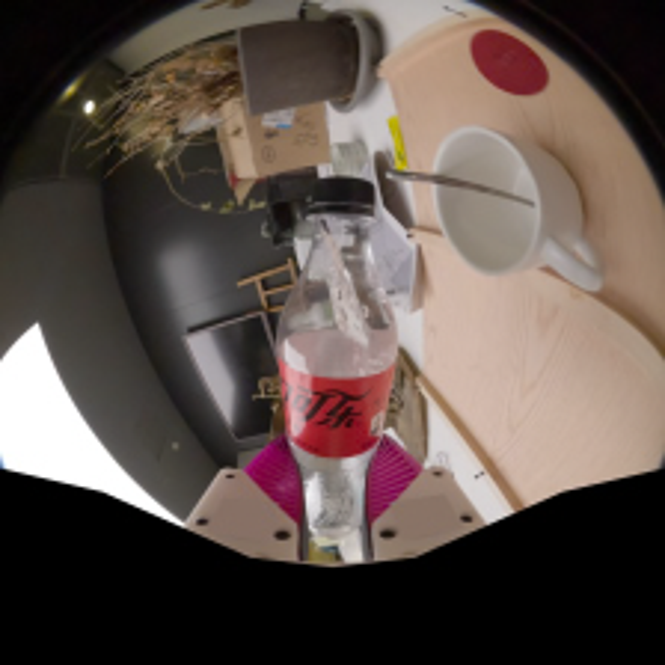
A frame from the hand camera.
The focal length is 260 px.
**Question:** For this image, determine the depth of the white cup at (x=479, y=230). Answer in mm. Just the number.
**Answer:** 148

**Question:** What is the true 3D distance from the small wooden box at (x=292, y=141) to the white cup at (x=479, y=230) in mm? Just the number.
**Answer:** 616

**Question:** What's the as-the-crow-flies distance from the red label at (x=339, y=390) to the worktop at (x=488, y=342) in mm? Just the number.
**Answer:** 242

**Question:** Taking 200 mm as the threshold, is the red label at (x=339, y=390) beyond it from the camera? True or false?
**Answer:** False.

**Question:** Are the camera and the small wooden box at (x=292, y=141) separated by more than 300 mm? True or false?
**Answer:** True.

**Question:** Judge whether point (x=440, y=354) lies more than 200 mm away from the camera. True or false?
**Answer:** True.

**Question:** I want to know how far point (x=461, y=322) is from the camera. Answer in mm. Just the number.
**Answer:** 307

